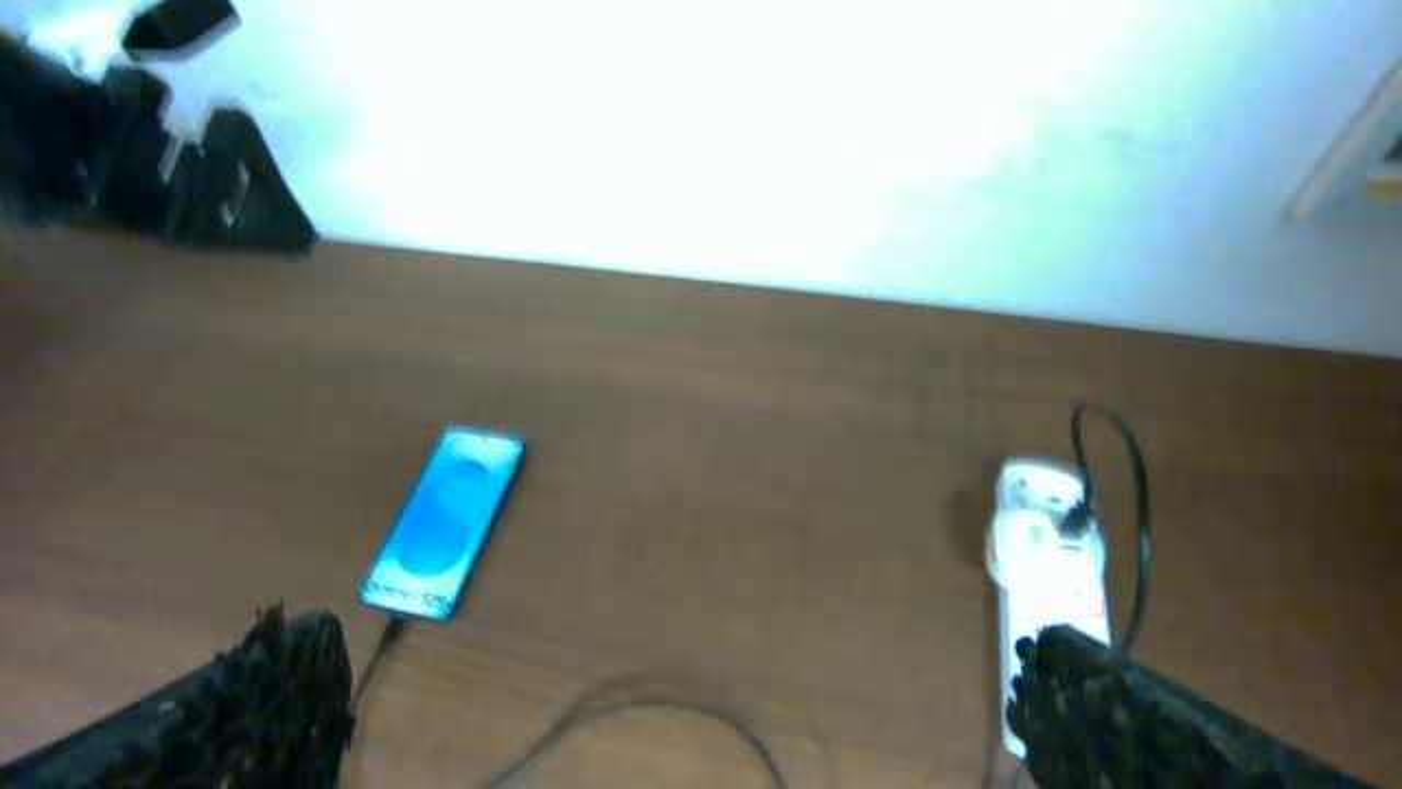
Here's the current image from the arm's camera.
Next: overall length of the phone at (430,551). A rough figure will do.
16 cm
